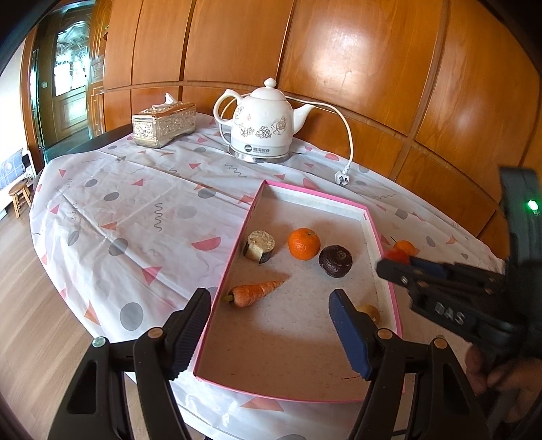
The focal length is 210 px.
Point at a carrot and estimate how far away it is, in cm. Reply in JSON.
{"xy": [241, 295], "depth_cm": 18.6}
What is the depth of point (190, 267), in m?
0.23
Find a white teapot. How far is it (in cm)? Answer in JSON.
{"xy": [264, 124], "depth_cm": 39.6}
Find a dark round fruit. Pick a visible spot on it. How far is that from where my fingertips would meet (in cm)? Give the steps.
Where the fingertips would meet: pixel (268, 290), depth: about 13.1 cm
Dark round fruit: pixel (335, 259), depth: about 23.7 cm
Forward = object depth - fingertip depth = 23.7 - 13.1 = 10.6 cm
Right of the fingertips: about 8.0 cm
Down from the fingertips: about -0.7 cm
Straight-line distance = sqrt(forward^2 + right^2 + down^2) = sqrt(10.6^2 + 8.0^2 + (-0.7)^2) = 13.3 cm
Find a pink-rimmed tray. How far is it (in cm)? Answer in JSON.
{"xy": [279, 347], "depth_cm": 17.5}
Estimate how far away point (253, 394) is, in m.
0.12
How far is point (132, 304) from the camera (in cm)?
17.7
